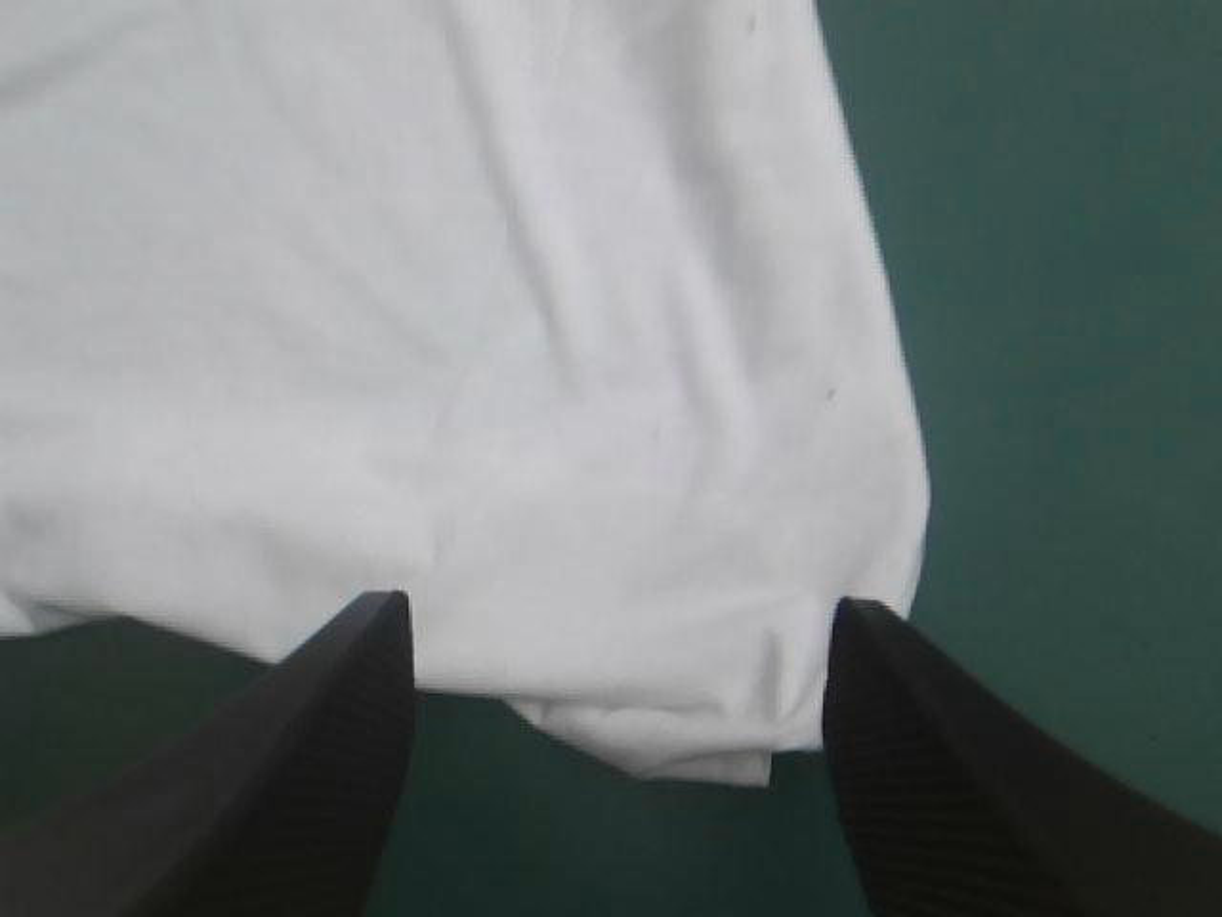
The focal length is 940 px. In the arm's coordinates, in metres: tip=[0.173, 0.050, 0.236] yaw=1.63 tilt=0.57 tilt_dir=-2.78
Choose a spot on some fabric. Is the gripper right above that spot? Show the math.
Fabric: at (478, 306)
Spot straight below the gripper: (708, 620)
Offset right in the picture: about -0.073 m
Offset up in the picture: about 0.096 m
Picture right, in the arm's axes = (cos(yaw), sin(yaw)) = (cos(1.63), sin(1.63)) = (-0.059, 0.998)
Picture up, in the arm's axes = (-sin(yaw), cos(yaw)) = (-0.998, -0.059)
Move = offset right * picture right + offset up * picture up = -0.073 * (-0.059, 0.998) + 0.096 * (-0.998, -0.059) = (-0.092, -0.079) m
Goal = tip + move = (0.173, 0.050) + (-0.092, -0.079) = (0.081, -0.029) m
Distance to move = sqrt((-0.092)^2 + (-0.079)^2) = 0.121 m
Lined up (within 0.02 m)? 0.121 >= 0.02, so no
